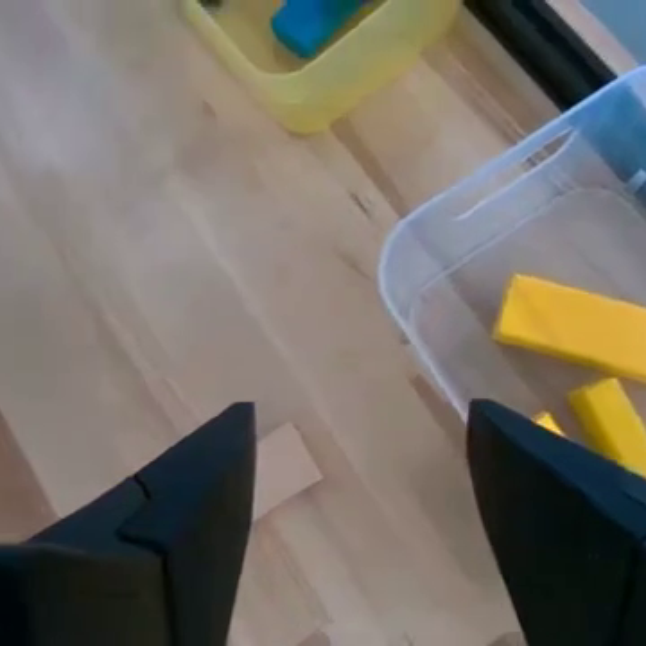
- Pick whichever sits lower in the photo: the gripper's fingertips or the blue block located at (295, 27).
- The gripper's fingertips
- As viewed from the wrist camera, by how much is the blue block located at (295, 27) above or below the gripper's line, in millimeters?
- 94 mm up
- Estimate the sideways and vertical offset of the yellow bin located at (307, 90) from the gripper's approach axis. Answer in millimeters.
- 12 mm left, 62 mm up
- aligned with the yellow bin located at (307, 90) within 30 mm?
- No
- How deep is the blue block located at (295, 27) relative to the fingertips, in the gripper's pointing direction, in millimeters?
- 238 mm
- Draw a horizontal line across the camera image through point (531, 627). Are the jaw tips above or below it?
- Above
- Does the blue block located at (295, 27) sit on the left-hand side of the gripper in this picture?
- Yes
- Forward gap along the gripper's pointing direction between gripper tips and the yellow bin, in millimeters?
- 183 mm
